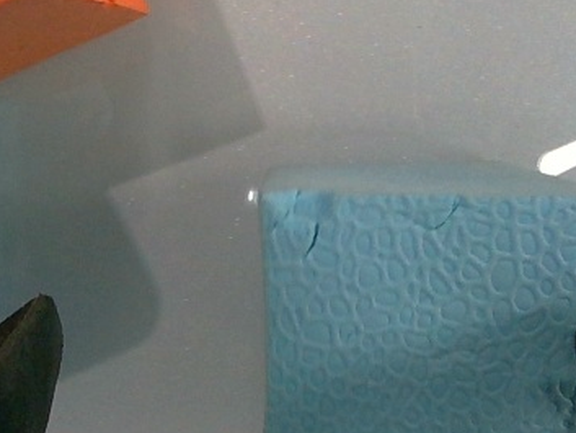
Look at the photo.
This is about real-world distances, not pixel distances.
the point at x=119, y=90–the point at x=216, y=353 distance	76 millimetres
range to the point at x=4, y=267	181 millimetres
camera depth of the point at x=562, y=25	158 millimetres
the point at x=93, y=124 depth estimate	172 millimetres
